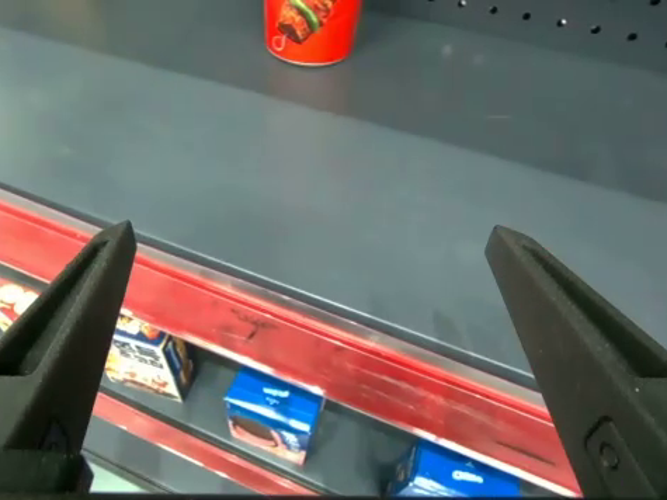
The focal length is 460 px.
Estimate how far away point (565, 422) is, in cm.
9.2
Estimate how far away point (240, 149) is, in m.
0.316
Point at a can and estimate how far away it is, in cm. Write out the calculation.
Position in the image: (309, 25)
Opposite edges: (266, 33), (354, 33)
Apparent size = 354 - 266 = 88 px
Actual size ≈ 7.0 cm
Depth = focal length × actual size / apparent size = 460 × 7.0 / 88 = 36.6 cm
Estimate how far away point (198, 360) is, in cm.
63.1
